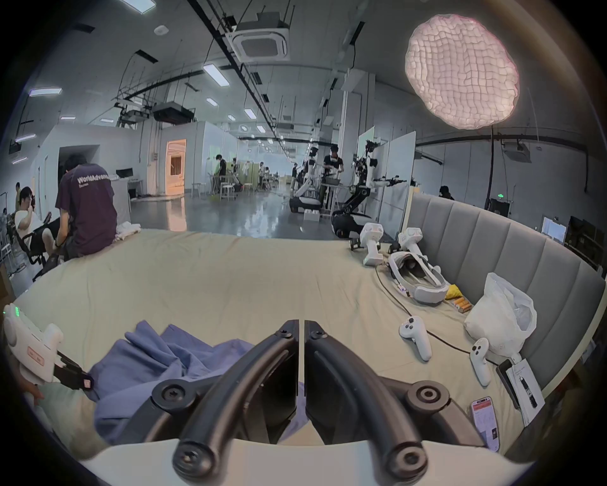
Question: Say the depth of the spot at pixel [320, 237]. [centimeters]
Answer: Approximately 268.5 centimeters

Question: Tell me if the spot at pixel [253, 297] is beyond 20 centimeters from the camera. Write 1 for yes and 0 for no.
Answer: 1

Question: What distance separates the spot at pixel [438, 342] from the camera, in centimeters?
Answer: Approximately 34.3 centimeters

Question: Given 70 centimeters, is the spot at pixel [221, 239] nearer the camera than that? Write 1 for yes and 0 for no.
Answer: 0

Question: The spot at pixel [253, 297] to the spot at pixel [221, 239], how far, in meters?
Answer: Approximately 0.522 meters

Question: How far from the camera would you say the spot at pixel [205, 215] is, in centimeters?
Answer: Approximately 340.6 centimeters

